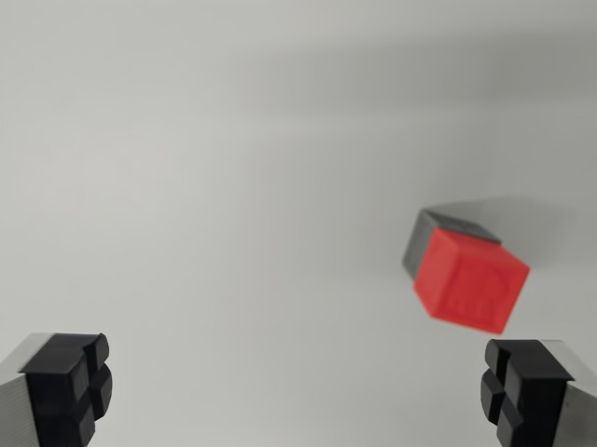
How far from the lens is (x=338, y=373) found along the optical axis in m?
0.469

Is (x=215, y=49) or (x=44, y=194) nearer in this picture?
(x=215, y=49)

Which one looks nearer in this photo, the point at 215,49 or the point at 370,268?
the point at 215,49

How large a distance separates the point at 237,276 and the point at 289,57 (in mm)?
199

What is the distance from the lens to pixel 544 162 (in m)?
0.417

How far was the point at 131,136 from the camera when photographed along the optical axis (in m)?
0.404

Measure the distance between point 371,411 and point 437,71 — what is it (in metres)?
0.332

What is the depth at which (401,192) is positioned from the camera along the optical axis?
0.422m

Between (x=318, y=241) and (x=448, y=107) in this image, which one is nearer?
(x=448, y=107)

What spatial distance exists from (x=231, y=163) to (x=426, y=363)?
0.889 ft

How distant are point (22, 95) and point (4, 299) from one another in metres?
0.188

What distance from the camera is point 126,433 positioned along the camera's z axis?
0.481 metres

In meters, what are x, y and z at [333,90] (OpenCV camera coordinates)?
(0.024, -0.113, 0.398)

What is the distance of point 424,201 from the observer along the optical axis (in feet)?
1.394

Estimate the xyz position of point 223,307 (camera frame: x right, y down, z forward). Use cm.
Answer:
(-7.8, 7.9, 44.8)

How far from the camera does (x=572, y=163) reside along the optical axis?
16.46 inches

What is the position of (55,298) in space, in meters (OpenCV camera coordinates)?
(-0.231, 0.068, 0.441)

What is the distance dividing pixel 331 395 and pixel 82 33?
0.396 meters

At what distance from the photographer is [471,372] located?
472mm

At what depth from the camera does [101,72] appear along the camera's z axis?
1.280ft

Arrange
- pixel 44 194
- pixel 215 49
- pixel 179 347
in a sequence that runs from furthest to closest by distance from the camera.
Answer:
pixel 179 347 > pixel 44 194 > pixel 215 49

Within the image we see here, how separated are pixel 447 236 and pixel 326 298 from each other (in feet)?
0.465

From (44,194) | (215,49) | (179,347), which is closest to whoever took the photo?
(215,49)
